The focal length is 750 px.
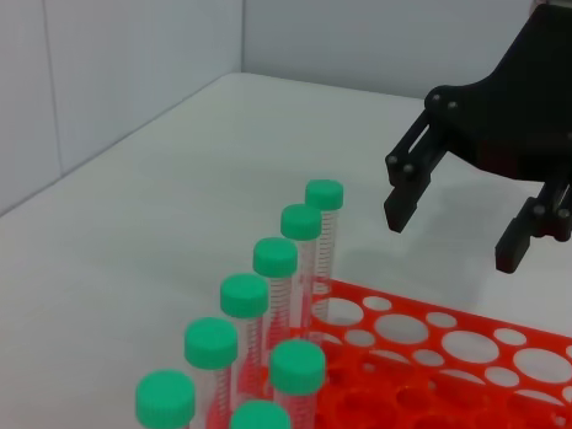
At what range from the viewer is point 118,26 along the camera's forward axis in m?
0.711

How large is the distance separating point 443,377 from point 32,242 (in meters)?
0.334

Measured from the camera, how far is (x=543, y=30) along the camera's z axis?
1.455ft

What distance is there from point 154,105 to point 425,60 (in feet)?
1.099

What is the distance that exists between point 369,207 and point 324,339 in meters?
0.266

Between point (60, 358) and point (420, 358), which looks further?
point (60, 358)

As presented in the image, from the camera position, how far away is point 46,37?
61.3cm

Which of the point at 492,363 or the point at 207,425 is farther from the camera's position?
the point at 492,363

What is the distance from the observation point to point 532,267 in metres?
0.581

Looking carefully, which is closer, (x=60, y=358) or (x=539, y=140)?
(x=539, y=140)

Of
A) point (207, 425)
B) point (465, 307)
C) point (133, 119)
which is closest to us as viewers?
point (207, 425)

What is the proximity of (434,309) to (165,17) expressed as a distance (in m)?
0.491

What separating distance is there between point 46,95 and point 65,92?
0.092 ft

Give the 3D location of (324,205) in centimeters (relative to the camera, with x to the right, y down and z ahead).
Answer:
(2.0, -0.5, 40.5)

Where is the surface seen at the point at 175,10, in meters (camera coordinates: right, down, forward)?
(-0.118, -0.218, 0.806)

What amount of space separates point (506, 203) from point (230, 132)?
288 millimetres

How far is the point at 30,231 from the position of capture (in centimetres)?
58.1

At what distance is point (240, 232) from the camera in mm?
601

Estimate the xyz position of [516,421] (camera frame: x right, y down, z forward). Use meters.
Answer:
(0.108, 0.098, 0.361)

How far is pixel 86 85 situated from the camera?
2.235 ft

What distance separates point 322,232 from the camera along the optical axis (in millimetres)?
400

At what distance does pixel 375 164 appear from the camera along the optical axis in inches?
29.24

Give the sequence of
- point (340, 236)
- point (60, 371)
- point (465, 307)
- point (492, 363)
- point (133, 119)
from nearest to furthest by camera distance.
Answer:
1. point (492, 363)
2. point (60, 371)
3. point (465, 307)
4. point (340, 236)
5. point (133, 119)
